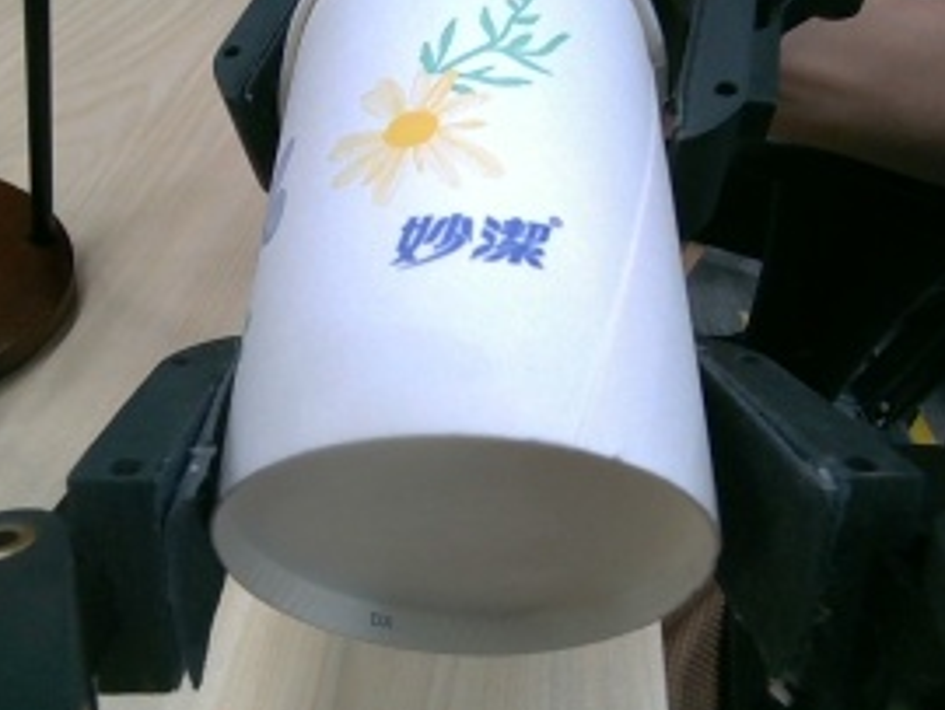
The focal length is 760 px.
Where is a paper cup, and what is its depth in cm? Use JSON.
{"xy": [463, 508], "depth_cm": 7.2}
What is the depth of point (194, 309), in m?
0.252
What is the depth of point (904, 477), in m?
0.065
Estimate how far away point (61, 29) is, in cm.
37.3
